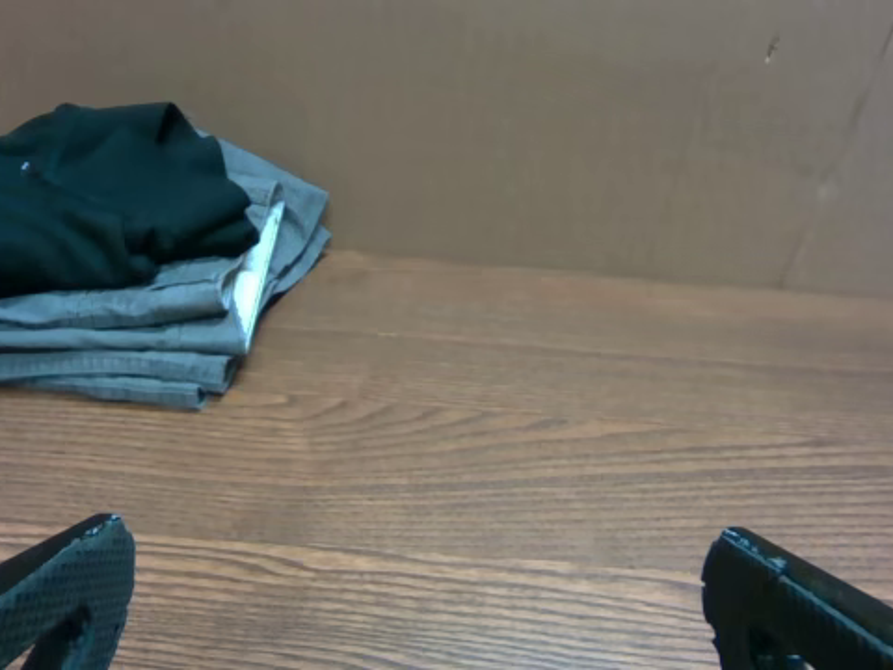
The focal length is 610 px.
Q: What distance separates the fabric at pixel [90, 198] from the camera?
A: The depth is 16.0 in.
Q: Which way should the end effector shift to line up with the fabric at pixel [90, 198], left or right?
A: That's left.
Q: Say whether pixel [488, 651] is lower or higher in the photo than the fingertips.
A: Pixel [488, 651] is lower in the photo.
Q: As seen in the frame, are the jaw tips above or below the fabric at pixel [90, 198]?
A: The jaw tips appear below the fabric at pixel [90, 198] in the frame.
